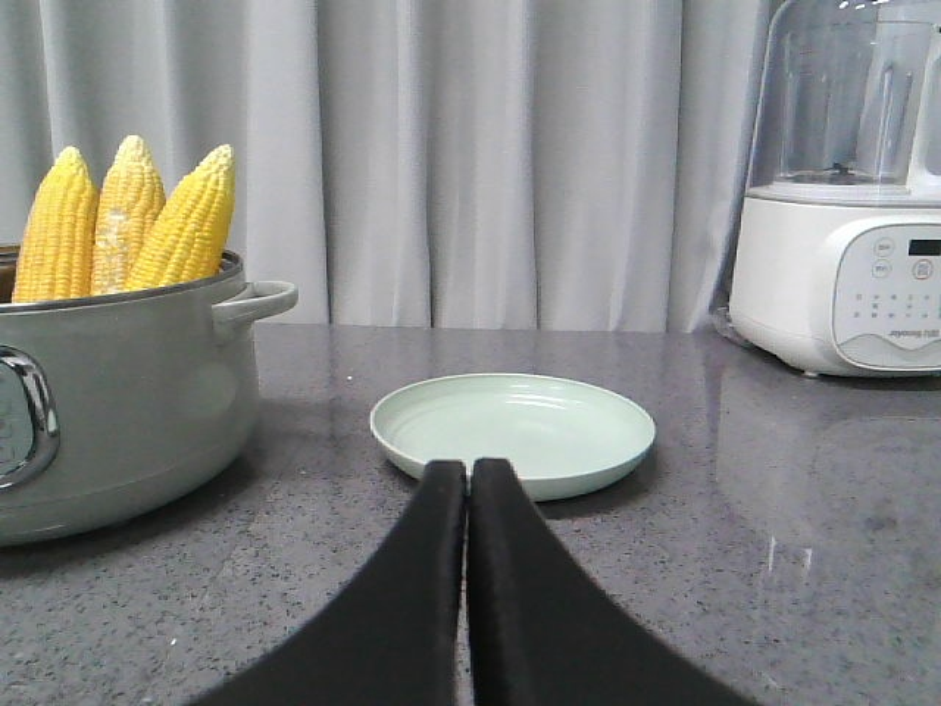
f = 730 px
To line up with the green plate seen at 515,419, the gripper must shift right.
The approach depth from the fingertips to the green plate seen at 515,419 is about 0.395 m.
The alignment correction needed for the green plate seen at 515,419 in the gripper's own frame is 0.036 m to the right and 0.196 m down.
